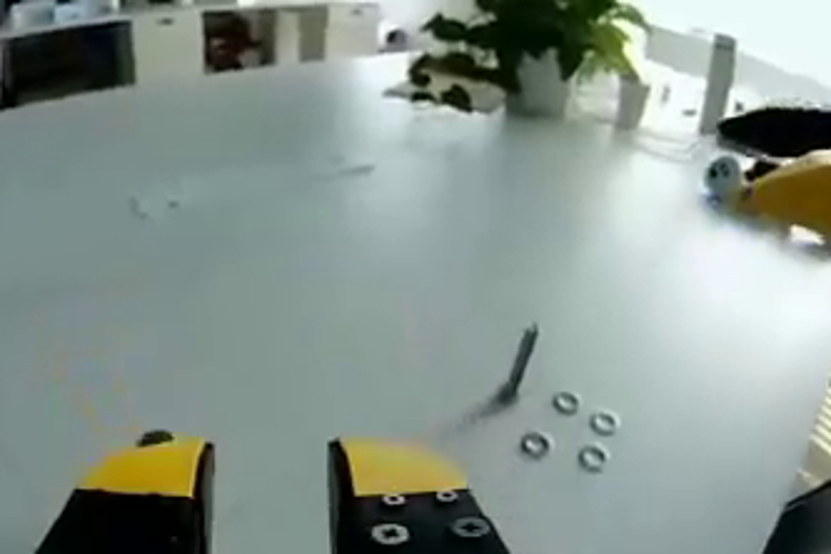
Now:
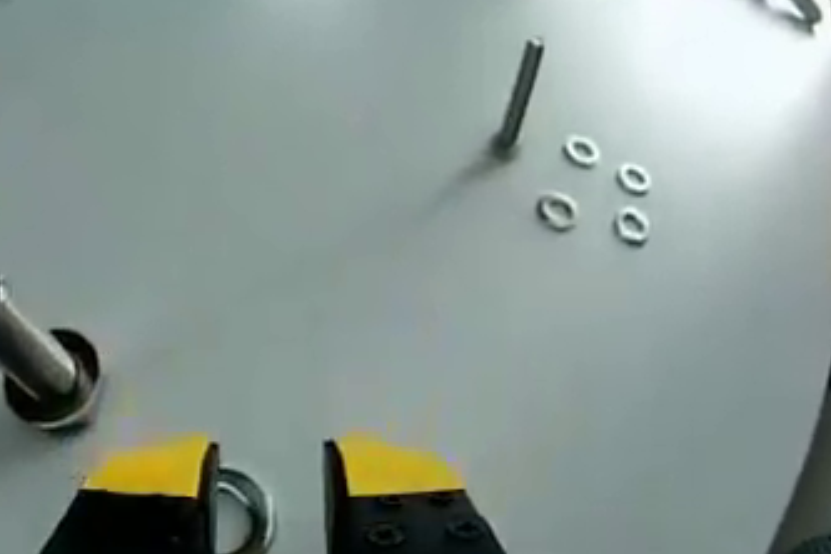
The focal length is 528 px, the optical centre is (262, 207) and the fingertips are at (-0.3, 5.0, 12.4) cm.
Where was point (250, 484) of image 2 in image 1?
out of view
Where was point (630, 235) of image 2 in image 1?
[591, 463]
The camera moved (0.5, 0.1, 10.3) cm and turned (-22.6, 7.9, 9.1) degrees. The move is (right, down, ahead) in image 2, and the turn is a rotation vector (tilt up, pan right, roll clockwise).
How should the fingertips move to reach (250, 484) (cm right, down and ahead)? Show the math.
In image 1: out of view, so can't triangulate
Depth ≈ 14.4 cm
Right of the camera ≈ -0.3 cm
Down from the camera ≈ 8.4 cm
From the fingertips = (right, down, depth) - fingertips = (-0.3, 8.4, 14.4) - (-0.3, 5.0, 12.4) = (0.0, 3.4, 2.0) cm
Between the fingers? no
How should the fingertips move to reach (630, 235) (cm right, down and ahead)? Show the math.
In image 1: (591, 463)
Lens distortion: too large to triangulate
Depth ≈ 18.9 cm
Right of the camera ≈ 16.0 cm
Down from the camera ≈ 1.2 cm
From the fingertips = (right, down, depth) - fingertips = (16.0, 1.2, 18.9) - (-0.3, 5.0, 12.4) = (16.3, -3.8, 6.5) cm
Between the fingers? no
